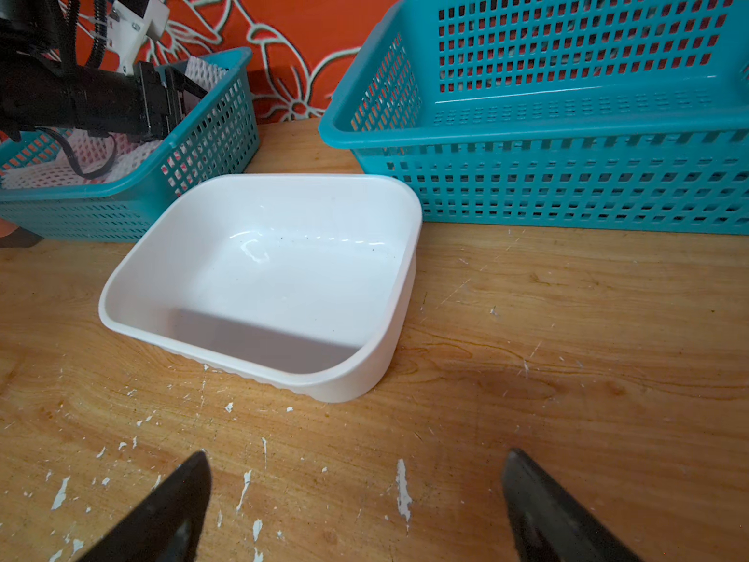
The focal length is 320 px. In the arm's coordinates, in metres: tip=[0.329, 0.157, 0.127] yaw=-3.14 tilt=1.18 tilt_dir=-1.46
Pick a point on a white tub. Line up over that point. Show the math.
White tub: pixel (346, 386)
Where the gripper would land: (410, 519)
Error right in the picture ≈ -0.027 m
Error up in the picture ≈ 0.057 m
Picture right, in the arm's axes = (cos(yaw), sin(yaw)) = (cos(-3.14), sin(-3.14)) = (-1.000, -0.002)
Picture up, in the arm's axes = (-sin(yaw), cos(yaw)) = (0.002, -1.000)
Move = error right * picture right + error up * picture up = -0.027 * (-1.000, -0.002) + 0.057 * (0.002, -1.000) = (0.027, -0.057) m
New position = tip + move = (0.329, 0.157) + (0.027, -0.057) = (0.356, 0.100) m
Length of the move = sqrt(0.027^2 + (-0.057)^2) = 0.063 m
Lined up before the move (within 0.02 m)? 0.063 >= 0.02, so no
